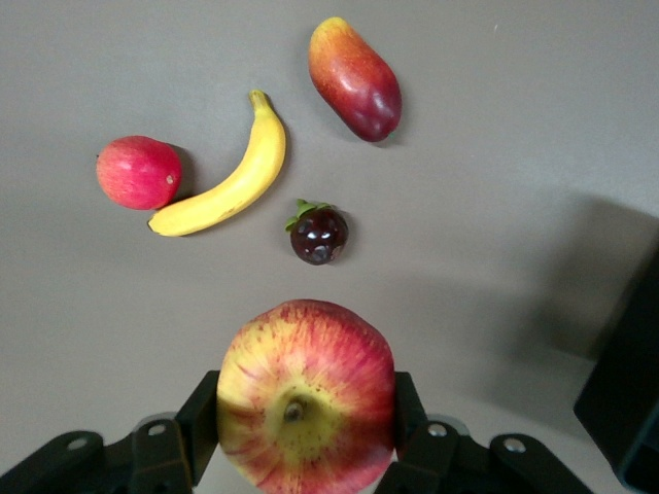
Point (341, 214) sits 43.9 cm from the camera.
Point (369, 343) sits 14.2 cm from the camera.
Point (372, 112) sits 36.9 cm from the camera.
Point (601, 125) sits 39.5 cm from the camera.
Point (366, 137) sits 39.0 cm from the camera.
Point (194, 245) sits 46.4 cm from the camera.
